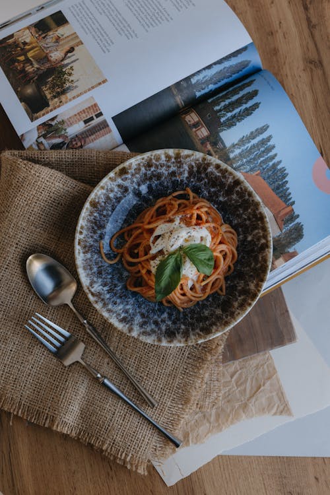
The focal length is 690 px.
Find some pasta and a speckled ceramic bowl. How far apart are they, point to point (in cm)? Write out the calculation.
Pasta: at (167, 237), depth ≈ 72.2 cm
Speckled ceramic bowl: at (125, 210), depth ≈ 76.4 cm
Offset in the image plane ≈ 5.6 cm
Depth offset = 76.4 − 72.2 = 4.2 cm
Distance = √(offset in the image plane² + depth offset²) = √(5.6² + 4.2²) = 7.0 cm
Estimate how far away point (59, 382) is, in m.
0.763
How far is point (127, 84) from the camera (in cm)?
79.0
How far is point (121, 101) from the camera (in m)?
0.791
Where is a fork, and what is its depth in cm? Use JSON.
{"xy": [74, 355], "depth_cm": 76.3}
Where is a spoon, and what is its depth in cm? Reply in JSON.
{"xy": [63, 294], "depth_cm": 76.2}
